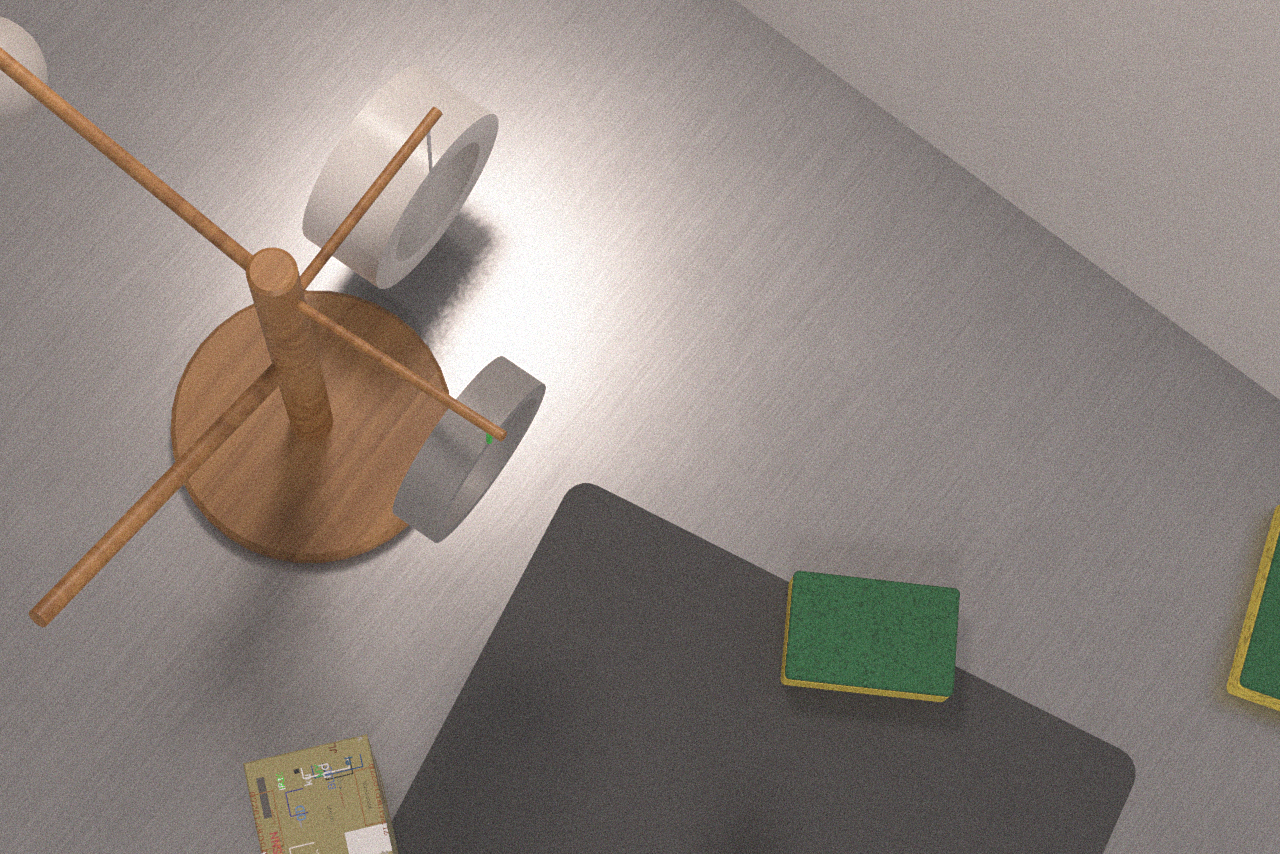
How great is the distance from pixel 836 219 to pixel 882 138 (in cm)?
5.9

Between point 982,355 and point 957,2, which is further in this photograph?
point 982,355

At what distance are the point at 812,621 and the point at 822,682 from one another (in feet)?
0.110

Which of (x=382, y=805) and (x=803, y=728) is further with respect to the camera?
(x=803, y=728)

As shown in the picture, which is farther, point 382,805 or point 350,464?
point 350,464

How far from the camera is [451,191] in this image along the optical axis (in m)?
1.296

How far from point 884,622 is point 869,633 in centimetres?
1.0

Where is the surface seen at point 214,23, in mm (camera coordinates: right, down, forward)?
(-250, -237, 1385)

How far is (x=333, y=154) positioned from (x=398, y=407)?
0.168m

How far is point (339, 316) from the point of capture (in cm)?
132.8

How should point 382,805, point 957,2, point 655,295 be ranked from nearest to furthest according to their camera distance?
point 382,805, point 957,2, point 655,295

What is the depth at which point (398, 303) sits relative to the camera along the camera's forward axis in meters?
1.346

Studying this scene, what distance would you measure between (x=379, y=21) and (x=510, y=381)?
1.228 ft

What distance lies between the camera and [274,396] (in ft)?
4.307

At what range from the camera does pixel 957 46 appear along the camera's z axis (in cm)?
127.6

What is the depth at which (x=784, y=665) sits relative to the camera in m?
1.288

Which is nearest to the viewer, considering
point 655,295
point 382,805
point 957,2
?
point 382,805

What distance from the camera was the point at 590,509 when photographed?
1.321 metres

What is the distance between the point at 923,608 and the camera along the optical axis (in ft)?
4.238

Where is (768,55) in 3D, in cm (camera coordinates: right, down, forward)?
(7.6, -22.0, 140.2)

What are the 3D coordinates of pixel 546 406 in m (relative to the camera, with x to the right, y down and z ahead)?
(-0.053, -0.012, 1.336)

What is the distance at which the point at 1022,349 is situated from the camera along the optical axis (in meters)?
1.362

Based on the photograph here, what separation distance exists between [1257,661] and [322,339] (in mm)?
546
